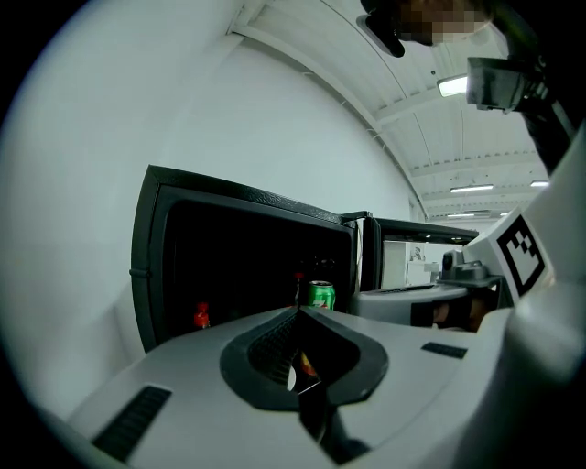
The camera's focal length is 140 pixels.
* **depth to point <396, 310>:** 0.090m.
